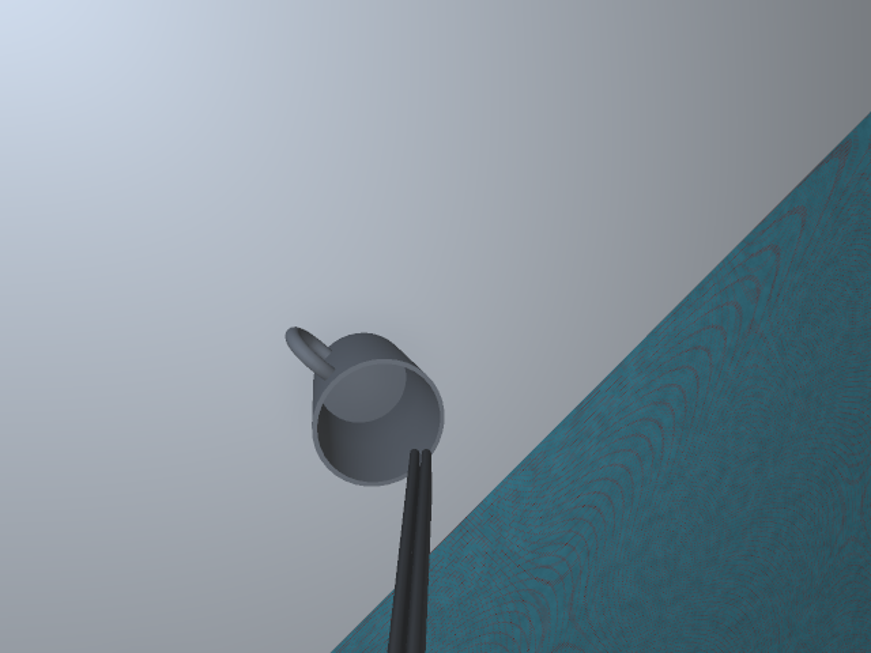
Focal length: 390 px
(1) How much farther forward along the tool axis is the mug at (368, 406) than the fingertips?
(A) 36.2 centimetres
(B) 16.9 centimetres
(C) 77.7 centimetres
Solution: (B) 16.9 centimetres
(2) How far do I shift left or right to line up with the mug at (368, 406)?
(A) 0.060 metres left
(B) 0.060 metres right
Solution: (A) 0.060 metres left
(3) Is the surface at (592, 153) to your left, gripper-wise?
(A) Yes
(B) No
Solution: (B) No
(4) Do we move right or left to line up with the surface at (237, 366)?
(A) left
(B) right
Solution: (A) left
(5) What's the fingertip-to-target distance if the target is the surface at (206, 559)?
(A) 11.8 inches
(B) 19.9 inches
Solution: (A) 11.8 inches
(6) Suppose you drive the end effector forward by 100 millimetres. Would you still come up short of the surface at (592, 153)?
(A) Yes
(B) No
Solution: (A) Yes
